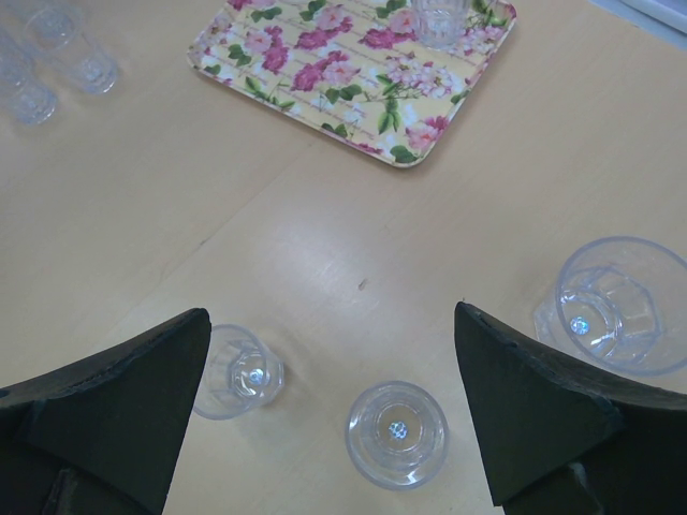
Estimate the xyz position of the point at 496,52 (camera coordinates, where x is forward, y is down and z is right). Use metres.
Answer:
(0.417, -0.207, 0.149)

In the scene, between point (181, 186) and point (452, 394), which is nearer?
point (452, 394)

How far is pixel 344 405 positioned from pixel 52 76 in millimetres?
514

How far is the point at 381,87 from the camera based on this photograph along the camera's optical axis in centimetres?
42.2

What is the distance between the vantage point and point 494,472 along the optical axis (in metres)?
0.110

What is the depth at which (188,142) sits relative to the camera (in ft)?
1.452

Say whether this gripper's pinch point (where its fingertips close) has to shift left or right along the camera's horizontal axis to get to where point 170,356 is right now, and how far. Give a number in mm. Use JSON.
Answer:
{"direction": "left", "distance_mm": 43}

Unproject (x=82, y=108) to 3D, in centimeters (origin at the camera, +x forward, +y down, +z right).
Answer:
(48.0, -17.4, -30.2)

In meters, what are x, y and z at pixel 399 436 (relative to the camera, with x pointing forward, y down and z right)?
(0.323, 0.134, 0.041)

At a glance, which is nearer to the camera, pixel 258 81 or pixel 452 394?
pixel 452 394

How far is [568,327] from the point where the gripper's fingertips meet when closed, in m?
0.205

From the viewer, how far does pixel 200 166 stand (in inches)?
16.95

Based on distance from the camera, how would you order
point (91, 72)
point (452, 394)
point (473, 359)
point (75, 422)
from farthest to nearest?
point (91, 72), point (452, 394), point (473, 359), point (75, 422)

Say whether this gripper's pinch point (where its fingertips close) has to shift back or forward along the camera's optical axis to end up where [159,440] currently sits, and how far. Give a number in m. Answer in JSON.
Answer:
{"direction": "back", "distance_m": 0.041}

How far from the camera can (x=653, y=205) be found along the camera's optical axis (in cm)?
35.0

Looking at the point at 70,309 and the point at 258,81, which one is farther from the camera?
the point at 258,81

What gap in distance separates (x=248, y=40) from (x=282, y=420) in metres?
0.399

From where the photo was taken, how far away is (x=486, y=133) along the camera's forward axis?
39.3 centimetres

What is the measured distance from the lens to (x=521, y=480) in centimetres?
9.3

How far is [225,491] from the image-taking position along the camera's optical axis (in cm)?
33.1

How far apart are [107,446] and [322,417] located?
26.8cm

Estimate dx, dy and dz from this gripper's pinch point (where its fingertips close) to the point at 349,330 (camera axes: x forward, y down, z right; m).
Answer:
(0.207, 0.040, 0.008)

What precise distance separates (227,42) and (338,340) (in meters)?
0.358

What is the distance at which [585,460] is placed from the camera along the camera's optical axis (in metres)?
0.068

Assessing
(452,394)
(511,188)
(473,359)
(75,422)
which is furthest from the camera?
(511,188)

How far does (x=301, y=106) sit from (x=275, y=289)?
190 millimetres

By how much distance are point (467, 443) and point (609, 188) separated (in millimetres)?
244
